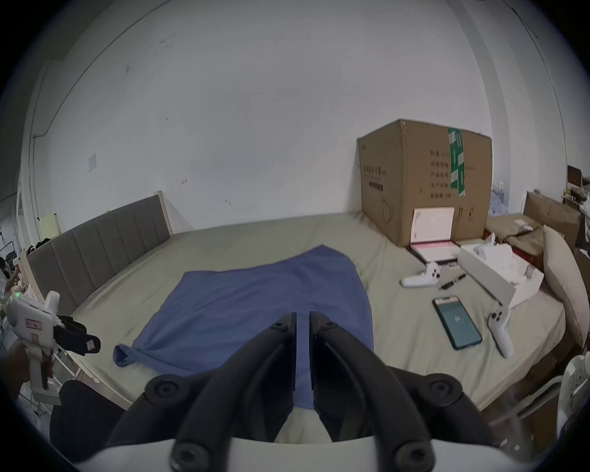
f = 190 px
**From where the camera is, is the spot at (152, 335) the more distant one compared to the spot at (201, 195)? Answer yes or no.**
no

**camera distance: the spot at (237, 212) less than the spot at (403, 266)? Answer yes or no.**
no

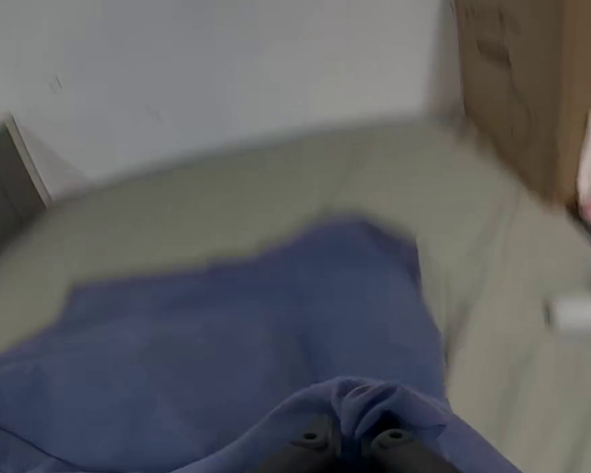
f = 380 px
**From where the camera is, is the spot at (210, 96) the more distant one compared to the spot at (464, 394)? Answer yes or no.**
yes

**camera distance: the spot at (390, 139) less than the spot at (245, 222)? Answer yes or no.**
no

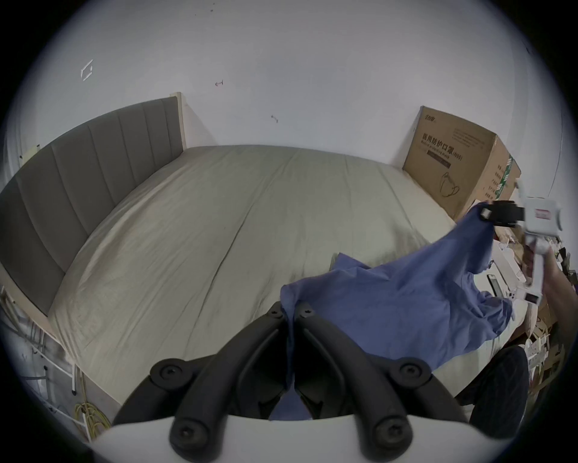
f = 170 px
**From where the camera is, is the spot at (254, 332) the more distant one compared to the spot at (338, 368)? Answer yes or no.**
yes

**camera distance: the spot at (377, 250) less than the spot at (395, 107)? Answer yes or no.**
yes

